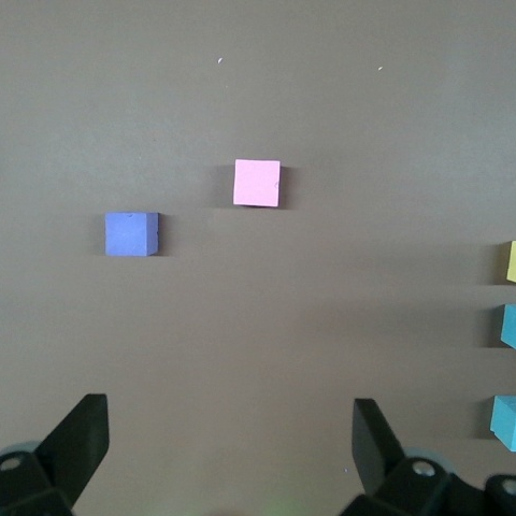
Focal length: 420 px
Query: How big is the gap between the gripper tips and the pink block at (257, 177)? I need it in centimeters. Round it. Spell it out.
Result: forty-three centimetres
